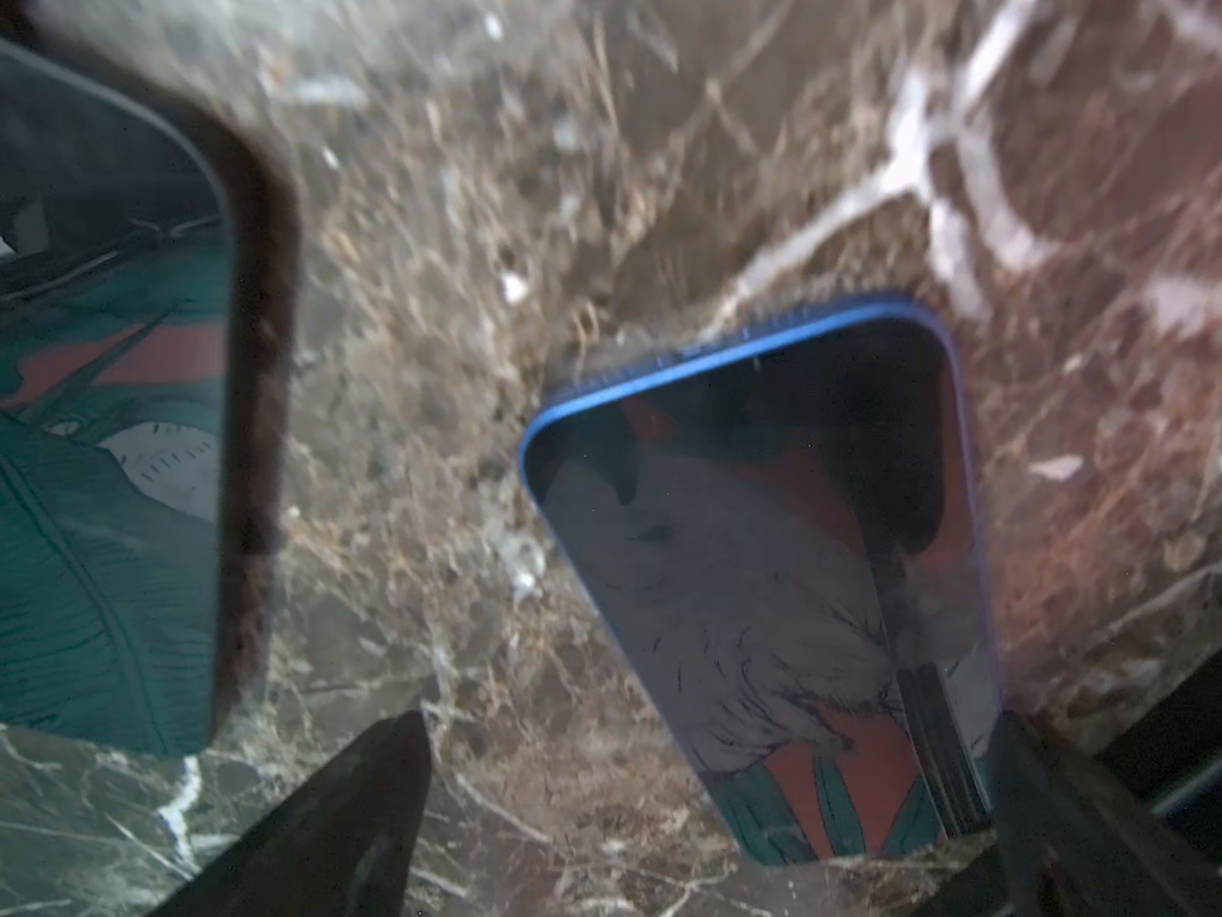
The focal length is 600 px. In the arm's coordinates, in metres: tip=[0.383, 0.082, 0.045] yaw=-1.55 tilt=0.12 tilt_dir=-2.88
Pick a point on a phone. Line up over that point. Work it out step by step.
Phone: pixel (751, 481)
Going straight down, the gripper lands at: (700, 599)
Gap right in the image ≈ 0.009 m
Gap up in the image ≈ 0.028 m
Image right, in the arm's axes = (cos(yaw), sin(yaw)) = (cos(-1.55), sin(-1.55)) = (0.021, -1.000)
Image up, in the arm's axes = (-sin(yaw), cos(yaw)) = (1.000, 0.021)
Move = gap right * image right + gap up * image up = 0.009 * (0.021, -1.000) + 0.028 * (1.000, 0.021) = (0.028, -0.008) m
Target = tip + move = (0.383, 0.082) + (0.028, -0.008) = (0.411, 0.074) m
Distance to move = sqrt(0.028^2 + (-0.008)^2) = 0.029 m
Lined up before moving (within 0.02 m)? 0.029 >= 0.02, so no
